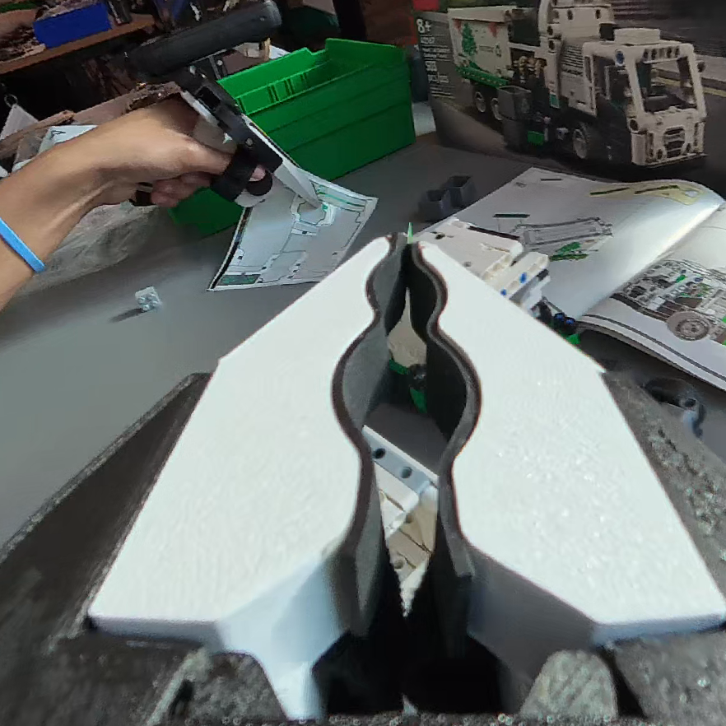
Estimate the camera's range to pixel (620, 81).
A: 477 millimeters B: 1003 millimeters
A
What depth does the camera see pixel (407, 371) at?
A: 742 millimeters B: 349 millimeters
B
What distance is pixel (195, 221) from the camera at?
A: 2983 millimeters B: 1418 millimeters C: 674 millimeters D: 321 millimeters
C
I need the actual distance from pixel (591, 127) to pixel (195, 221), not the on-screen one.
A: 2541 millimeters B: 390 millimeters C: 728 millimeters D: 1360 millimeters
B
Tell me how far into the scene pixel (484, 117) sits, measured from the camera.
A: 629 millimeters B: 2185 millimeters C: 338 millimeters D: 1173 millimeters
A
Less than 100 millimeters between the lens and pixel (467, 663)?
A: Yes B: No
B
